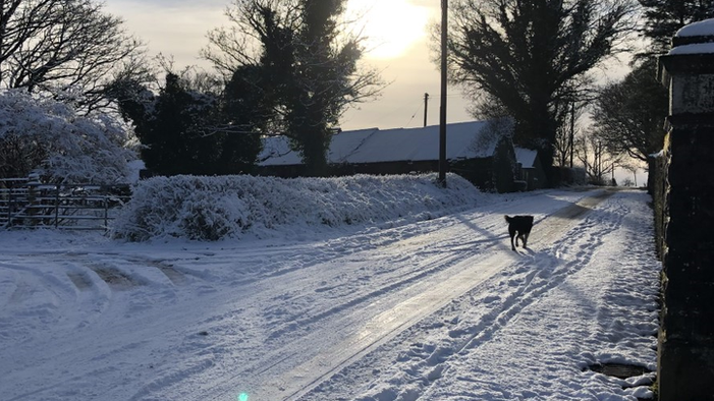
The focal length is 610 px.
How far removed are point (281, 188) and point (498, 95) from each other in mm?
34399

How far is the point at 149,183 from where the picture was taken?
15.5 metres

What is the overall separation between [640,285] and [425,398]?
222 inches

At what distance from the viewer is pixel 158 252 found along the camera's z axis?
42.9 feet

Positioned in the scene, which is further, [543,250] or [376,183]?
[376,183]

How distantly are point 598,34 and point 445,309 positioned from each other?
4316 centimetres

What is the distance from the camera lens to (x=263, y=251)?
42.3 feet

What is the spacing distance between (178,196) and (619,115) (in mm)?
47570

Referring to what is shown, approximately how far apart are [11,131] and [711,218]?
1957cm

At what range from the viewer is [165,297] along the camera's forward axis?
829 centimetres

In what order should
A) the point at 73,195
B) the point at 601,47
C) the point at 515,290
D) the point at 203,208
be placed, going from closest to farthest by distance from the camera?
the point at 515,290 → the point at 203,208 → the point at 73,195 → the point at 601,47

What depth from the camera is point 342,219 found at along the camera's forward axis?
1843 cm

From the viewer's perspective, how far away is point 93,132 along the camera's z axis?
20.0 m

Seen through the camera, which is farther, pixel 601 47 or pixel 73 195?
pixel 601 47

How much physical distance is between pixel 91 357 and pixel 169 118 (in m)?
25.4

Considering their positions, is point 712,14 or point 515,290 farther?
point 712,14

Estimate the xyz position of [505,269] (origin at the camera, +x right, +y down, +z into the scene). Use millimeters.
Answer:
(2465, 1151, 10291)

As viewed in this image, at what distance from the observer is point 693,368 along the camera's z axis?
4451 mm

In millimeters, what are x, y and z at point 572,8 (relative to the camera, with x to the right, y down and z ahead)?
(15479, -13815, 45306)

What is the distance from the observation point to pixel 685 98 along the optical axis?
450 cm

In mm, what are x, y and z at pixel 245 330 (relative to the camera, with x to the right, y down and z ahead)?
(-1200, 1401, 6442)

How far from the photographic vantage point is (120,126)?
836 inches

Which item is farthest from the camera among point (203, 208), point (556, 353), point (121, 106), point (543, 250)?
point (121, 106)
